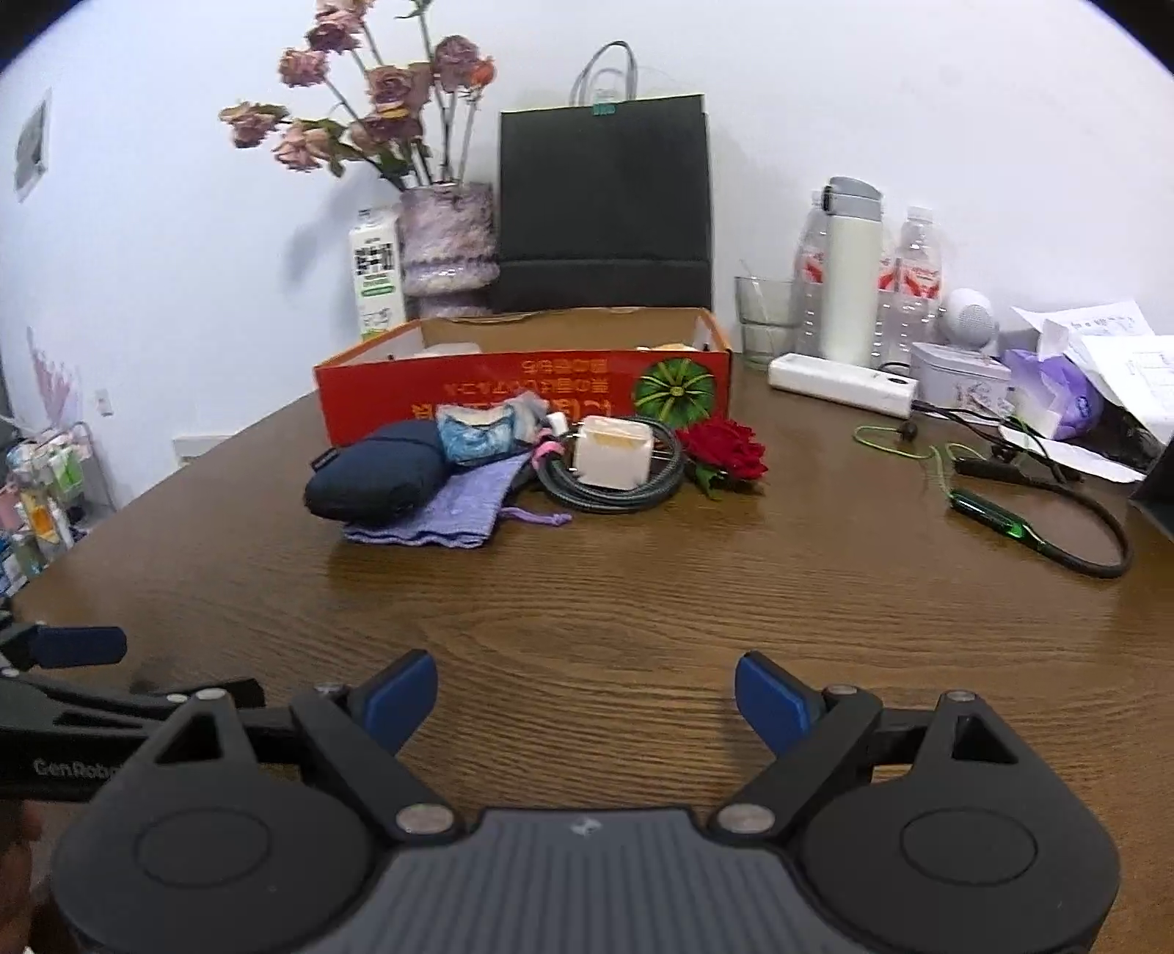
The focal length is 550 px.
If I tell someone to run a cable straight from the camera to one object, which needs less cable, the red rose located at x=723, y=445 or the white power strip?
the red rose

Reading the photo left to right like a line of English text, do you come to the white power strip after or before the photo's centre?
after

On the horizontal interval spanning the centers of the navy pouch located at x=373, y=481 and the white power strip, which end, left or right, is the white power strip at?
right

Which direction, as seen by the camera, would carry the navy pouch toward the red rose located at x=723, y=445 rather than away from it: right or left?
right

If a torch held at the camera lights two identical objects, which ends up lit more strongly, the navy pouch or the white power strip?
the navy pouch

